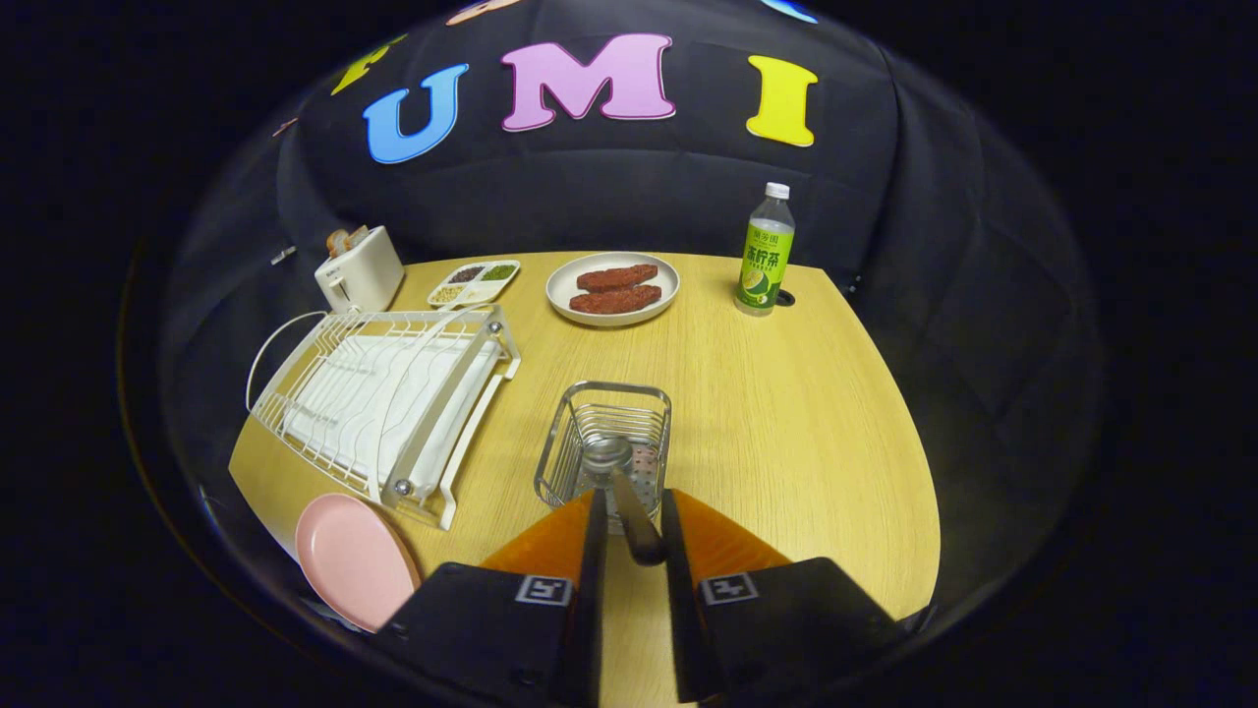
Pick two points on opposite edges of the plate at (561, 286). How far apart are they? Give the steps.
Real size ≈ 19.5 cm
Edges: (546, 289), (678, 289)
Size in the image = 678 − 546 = 132 px
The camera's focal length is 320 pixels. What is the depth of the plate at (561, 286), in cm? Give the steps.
Depth = focal length × real size / size in the image = 320 × 19.5 / 132 = 47.3 cm
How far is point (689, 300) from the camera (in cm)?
45.2
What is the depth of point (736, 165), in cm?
49.4
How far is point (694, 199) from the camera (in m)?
0.556
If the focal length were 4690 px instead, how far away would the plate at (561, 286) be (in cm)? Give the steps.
Depth = focal length × real size / size in the image = 4690 × 19.5 / 132 = 692.8 cm
